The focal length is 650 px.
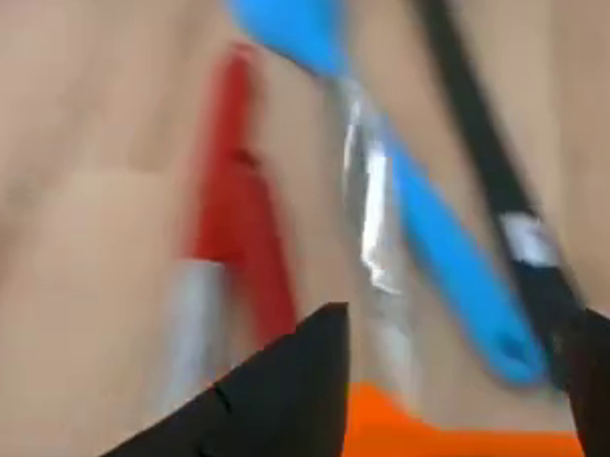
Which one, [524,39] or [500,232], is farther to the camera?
[524,39]

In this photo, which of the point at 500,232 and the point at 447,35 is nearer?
the point at 500,232

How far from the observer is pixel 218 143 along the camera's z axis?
29.1 centimetres

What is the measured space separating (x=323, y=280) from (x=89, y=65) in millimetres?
168

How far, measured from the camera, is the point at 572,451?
21.4 centimetres

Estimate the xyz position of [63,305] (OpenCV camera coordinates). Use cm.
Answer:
(-9.5, 3.0, 27.6)

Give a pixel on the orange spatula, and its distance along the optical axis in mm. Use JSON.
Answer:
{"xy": [453, 451], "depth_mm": 212}

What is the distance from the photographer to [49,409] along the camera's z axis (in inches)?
10.05

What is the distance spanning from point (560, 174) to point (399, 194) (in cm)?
7.8

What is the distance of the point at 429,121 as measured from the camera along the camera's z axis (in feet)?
1.010

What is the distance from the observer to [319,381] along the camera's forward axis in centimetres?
8.3

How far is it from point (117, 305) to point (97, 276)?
0.053 ft

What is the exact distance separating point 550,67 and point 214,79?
0.557 feet

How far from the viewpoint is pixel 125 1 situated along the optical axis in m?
0.362

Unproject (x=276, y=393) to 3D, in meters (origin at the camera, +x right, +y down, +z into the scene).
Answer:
(-0.003, 0.019, 0.075)

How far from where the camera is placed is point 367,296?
0.266 meters

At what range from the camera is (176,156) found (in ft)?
1.013
